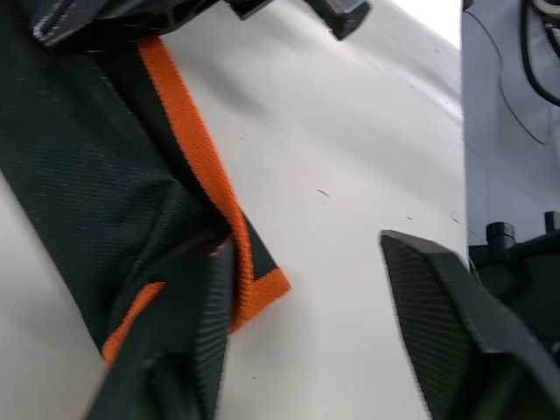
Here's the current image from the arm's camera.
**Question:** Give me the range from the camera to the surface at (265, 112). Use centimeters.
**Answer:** 16.3 cm

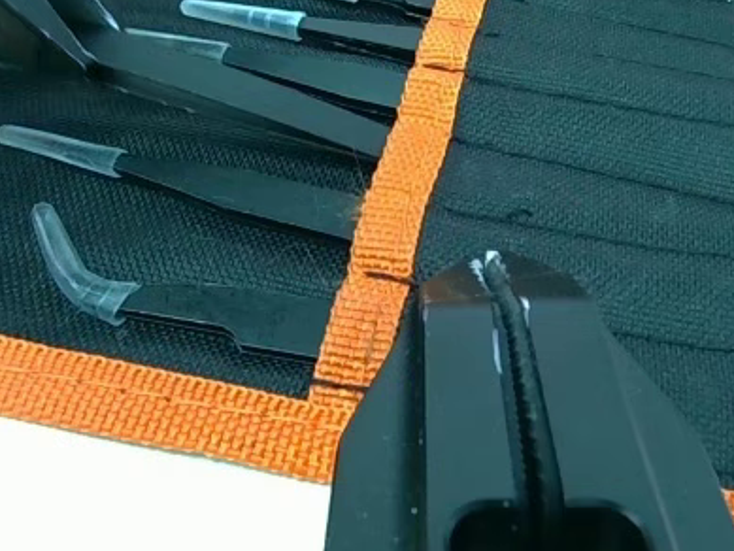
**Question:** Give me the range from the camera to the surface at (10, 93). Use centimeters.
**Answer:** 13.5 cm

